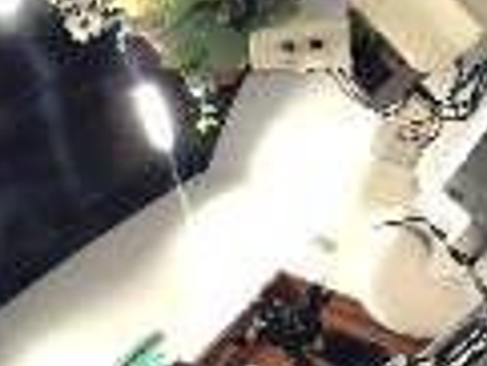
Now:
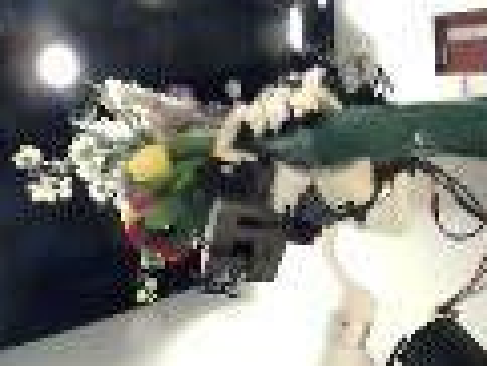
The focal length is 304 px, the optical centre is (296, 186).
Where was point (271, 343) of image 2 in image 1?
[278, 216]
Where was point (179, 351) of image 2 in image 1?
[192, 241]
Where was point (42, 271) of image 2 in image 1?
[42, 200]
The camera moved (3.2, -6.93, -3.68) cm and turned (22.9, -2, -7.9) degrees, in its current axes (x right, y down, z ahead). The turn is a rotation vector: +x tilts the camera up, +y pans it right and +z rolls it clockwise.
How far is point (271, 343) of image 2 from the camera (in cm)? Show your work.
Match in image 1: (278, 216)
Lens distortion: too large to triangulate
Estimated depth ≈ 223.5 cm
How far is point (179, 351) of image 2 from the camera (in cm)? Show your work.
Match in image 1: (192, 241)
Lens distortion: too large to triangulate
Estimated depth ≈ 211.9 cm
